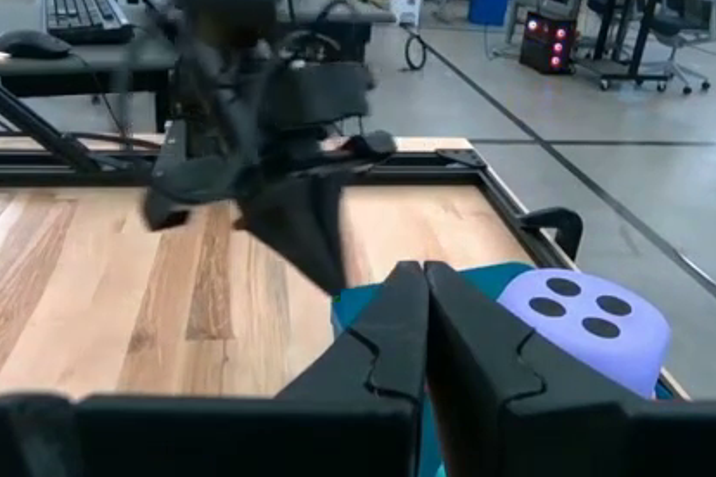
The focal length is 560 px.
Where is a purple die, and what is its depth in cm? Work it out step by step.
Location: (588, 315)
Opposite edges: (520, 275), (663, 360)
Size in pixels = √((663 − 520)² + (360 − 275)²) = 166 px
True size ≈ 7.8 cm
Distance = focal length × true size ÷ size in pixels = 560 × 7.8 ÷ 166 = 26.3 cm
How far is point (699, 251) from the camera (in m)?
2.37
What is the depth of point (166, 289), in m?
0.52
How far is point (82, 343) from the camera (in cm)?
45.2
